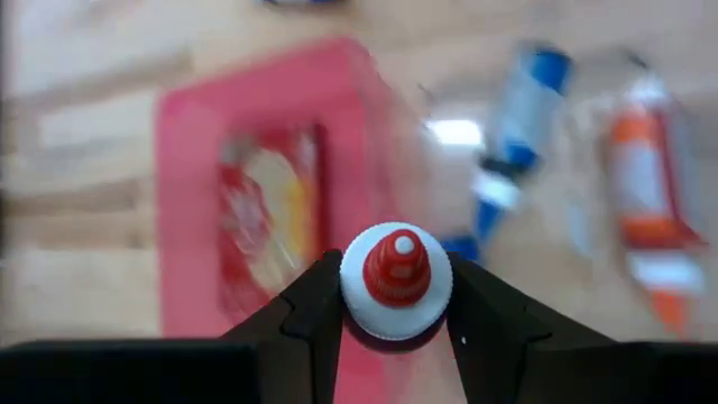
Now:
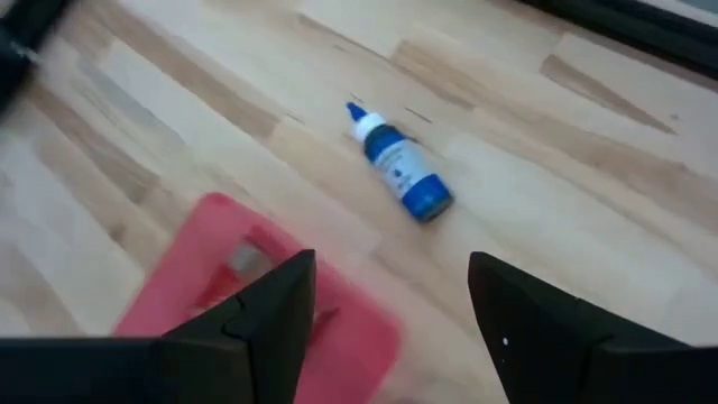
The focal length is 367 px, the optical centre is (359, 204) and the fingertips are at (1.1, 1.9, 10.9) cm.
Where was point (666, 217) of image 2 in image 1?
out of view
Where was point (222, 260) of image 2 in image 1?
[217, 164]
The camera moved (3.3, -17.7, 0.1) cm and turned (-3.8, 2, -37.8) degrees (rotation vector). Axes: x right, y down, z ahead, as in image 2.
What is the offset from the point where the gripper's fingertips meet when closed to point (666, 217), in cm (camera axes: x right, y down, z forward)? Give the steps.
In image 1: out of view, so can't triangulate
Estimated depth: about 25.1 cm
Right of the camera: about 21.3 cm
Down from the camera: about 0.9 cm
Offset = (right, down, depth) - fingertips = (21.3, 0.9, 25.1) - (1.1, 1.9, 10.9) = (20.2, -1.0, 14.2) cm
Would the fingertips close on that exact spot? no
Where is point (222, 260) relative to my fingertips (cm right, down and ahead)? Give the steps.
In image 1: (217, 164)
Lens distortion: small
Corrected for the turn = (217, 164) rotated by (3.8, -2, 37.8) degrees = (265, 55)
Shift in y = 55 - 260 = -205 px
Pixels from centre = 55 - 204 = -149 px
Depth = (focal length * move down - pixels from centre * move ahead) / shift = (367 * (-17.7) - (-149) * 0.1) / (-205) = (-6495.9 - (-14.9)) / (-205) = -6481 / (-205) = 31.6 cm
Right of the camera = (x - centre x) * depth / focal length = (222 - 359) * 31.6 / 367 = -11.8 cm
Down from the camera = (y - centre y) * depth / focal length = (260 - 204) * 31.6 / 367 = 4.8 cm
Offset = (right, down, depth) - fingertips = (-11.8, 4.8, 31.6) - (1.1, 1.9, 10.9) = (-12.9, 2.9, 20.7) cm
Would the fingertips close on that exact spot? no
